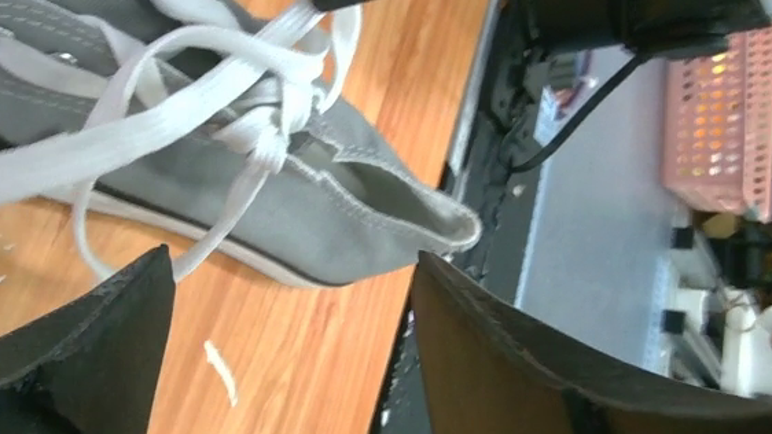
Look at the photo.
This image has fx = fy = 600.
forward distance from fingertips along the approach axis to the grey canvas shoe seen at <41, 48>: 4.1 centimetres.
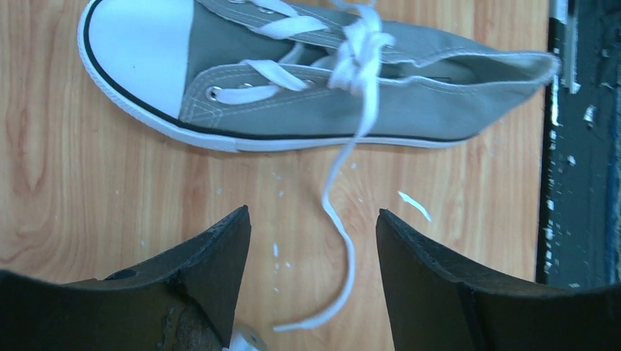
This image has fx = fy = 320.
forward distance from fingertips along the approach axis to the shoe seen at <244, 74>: 6.1 centimetres.
